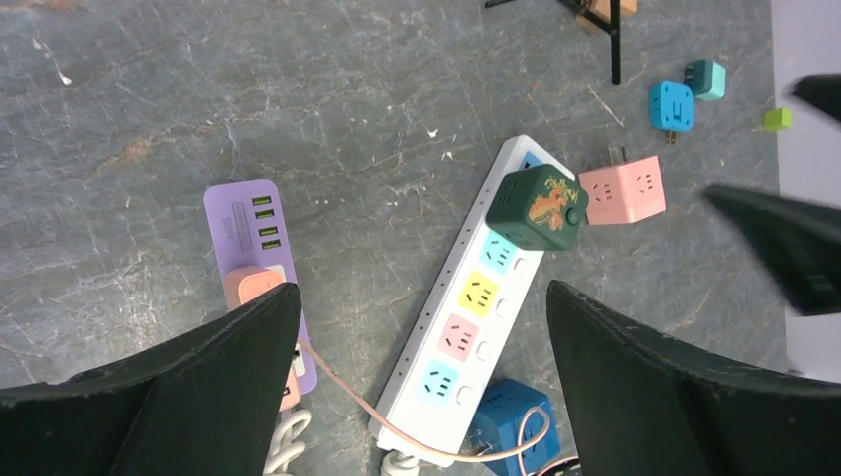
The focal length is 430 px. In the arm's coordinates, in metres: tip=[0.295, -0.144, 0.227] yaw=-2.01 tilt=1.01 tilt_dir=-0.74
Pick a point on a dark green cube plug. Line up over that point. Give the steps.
Dark green cube plug: pixel (539, 207)
Where the gripper would land: (309, 277)
Gap right in the image ≈ 0.159 m
Gap up in the image ≈ 0.052 m
Image right, in the arm's axes = (cos(yaw), sin(yaw)) = (cos(-2.01), sin(-2.01)) = (-0.425, -0.905)
Image up, in the arm's axes = (-sin(yaw), cos(yaw)) = (0.905, -0.425)
Move = gap right * image right + gap up * image up = 0.159 * (-0.425, -0.905) + 0.052 * (0.905, -0.425) = (-0.021, -0.166) m
New position = tip + move = (0.295, -0.144) + (-0.021, -0.166) = (0.274, -0.310) m
Length of the move = sqrt((-0.021)^2 + (-0.166)^2) = 0.167 m
Lined up before moving (within 0.02 m)? 0.167 >= 0.02, so no
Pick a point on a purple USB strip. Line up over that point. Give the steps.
Purple USB strip: pixel (235, 223)
Where the gripper would land: (309, 277)
Gap right in the image ≈ -0.055 m
Gap up in the image ≈ 0.038 m
Image right, in the arm's axes = (cos(yaw), sin(yaw)) = (cos(-2.01), sin(-2.01)) = (-0.425, -0.905)
Image up, in the arm's axes = (-sin(yaw), cos(yaw)) = (0.905, -0.425)
Move = gap right * image right + gap up * image up = -0.055 * (-0.425, -0.905) + 0.038 * (0.905, -0.425) = (0.058, 0.034) m
New position = tip + move = (0.295, -0.144) + (0.058, 0.034) = (0.353, -0.110) m
Length of the move = sqrt(0.058^2 + 0.034^2) = 0.067 m
Lined up before moving (within 0.02 m)? 0.067 >= 0.02, so no
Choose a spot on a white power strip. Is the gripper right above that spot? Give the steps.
White power strip: pixel (433, 391)
Where the gripper would land: (309, 277)
Gap right in the image ≈ 0.097 m
Gap up in the image ≈ -0.097 m
Image right, in the arm's axes = (cos(yaw), sin(yaw)) = (cos(-2.01), sin(-2.01)) = (-0.425, -0.905)
Image up, in the arm's axes = (-sin(yaw), cos(yaw)) = (0.905, -0.425)
Move = gap right * image right + gap up * image up = 0.097 * (-0.425, -0.905) + (-0.097) * (0.905, -0.425) = (-0.129, -0.047) m
New position = tip + move = (0.295, -0.144) + (-0.129, -0.047) = (0.166, -0.191) m
Length of the move = sqrt((-0.129)^2 + (-0.047)^2) = 0.137 m
Lined up (within 0.02 m)? 0.137 >= 0.02, so no
